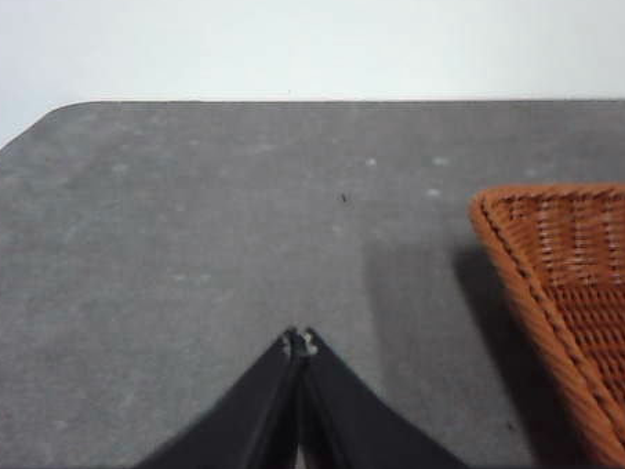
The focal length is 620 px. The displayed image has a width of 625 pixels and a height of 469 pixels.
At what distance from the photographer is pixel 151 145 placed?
0.622 m

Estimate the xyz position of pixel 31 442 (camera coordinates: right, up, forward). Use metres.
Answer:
(-0.128, -0.094, 0.285)

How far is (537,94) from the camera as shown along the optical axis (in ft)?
2.436

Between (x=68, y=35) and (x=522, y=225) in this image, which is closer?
(x=522, y=225)

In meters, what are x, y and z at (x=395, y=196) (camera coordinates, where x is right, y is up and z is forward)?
(0.068, 0.031, 0.514)

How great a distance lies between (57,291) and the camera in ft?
1.274

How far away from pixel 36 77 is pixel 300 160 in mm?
354

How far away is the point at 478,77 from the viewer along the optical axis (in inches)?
28.73

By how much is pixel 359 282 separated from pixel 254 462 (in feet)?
1.064

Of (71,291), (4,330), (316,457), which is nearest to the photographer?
(316,457)

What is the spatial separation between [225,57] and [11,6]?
0.238m

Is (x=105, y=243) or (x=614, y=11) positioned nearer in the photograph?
(x=105, y=243)

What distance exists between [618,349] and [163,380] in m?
0.239

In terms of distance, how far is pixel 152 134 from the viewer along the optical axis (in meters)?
0.652

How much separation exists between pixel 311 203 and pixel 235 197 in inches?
2.47

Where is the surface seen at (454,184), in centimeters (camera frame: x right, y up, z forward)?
(12.1, 4.3, 53.6)

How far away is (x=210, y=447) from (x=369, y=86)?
68.3cm

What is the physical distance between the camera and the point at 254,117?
69.3cm

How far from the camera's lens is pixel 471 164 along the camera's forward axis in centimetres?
57.3

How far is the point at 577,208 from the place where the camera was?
393mm

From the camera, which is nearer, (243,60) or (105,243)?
(105,243)

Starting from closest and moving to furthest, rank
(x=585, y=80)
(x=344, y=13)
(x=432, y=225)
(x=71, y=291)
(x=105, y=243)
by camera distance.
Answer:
(x=71, y=291), (x=105, y=243), (x=432, y=225), (x=344, y=13), (x=585, y=80)

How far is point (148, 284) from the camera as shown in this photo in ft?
1.301
